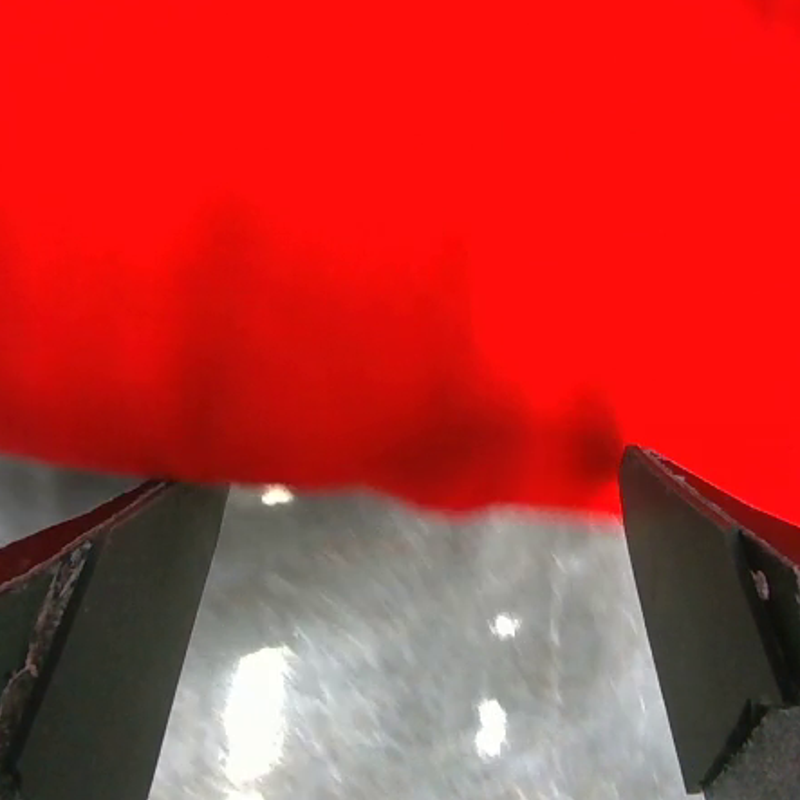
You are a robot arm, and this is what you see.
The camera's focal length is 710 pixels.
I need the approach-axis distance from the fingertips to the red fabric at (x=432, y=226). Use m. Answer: about 0.040 metres
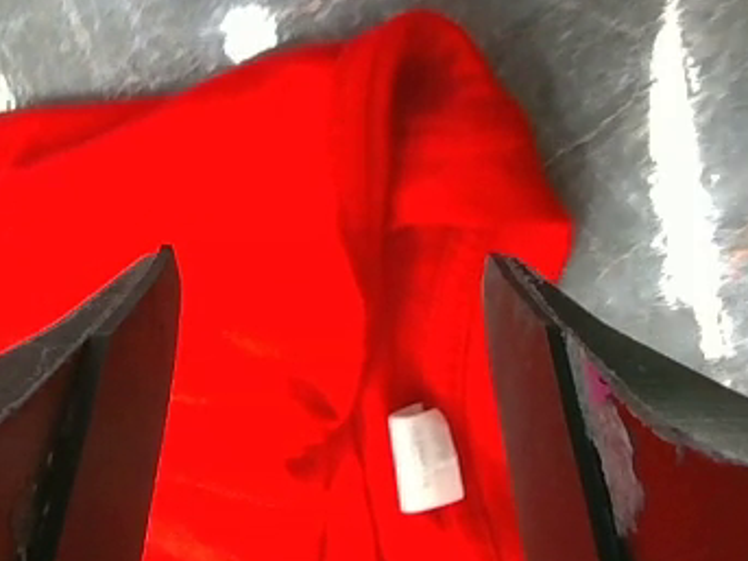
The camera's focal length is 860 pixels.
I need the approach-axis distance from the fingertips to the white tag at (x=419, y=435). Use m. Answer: about 0.007 metres
